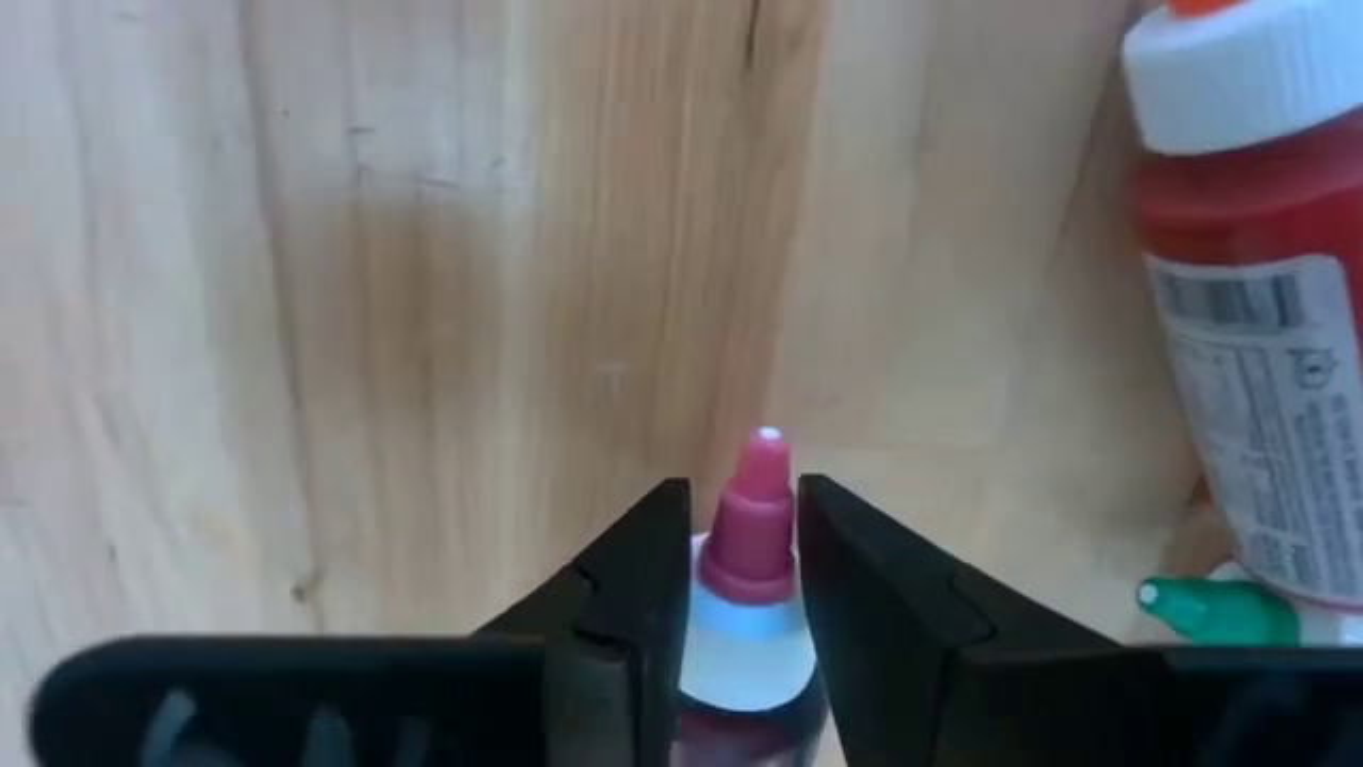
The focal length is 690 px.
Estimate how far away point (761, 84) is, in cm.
9.6
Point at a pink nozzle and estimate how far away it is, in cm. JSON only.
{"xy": [746, 552], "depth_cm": 10.1}
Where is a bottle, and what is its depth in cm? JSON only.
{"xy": [1242, 67], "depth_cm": 7.7}
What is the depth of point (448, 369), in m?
0.11
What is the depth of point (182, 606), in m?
0.12
